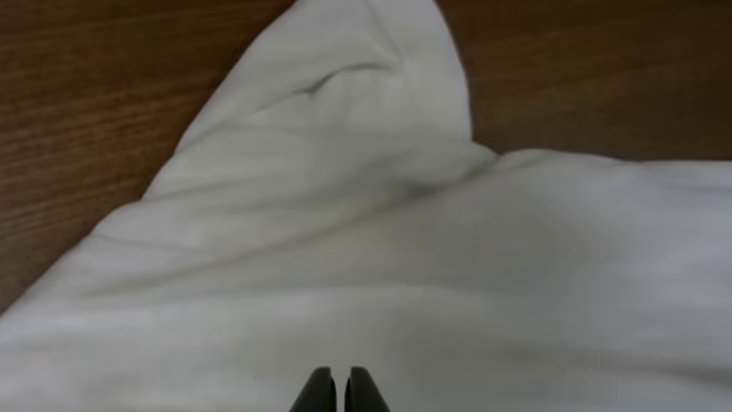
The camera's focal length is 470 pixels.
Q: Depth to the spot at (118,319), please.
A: 6.0 in
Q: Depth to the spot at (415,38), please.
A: 8.2 in
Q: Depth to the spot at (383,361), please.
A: 7.0 in
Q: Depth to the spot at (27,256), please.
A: 5.8 in
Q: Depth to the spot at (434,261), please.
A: 7.6 in
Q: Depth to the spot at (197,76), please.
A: 6.9 in
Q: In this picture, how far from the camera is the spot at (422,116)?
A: 8.0 in
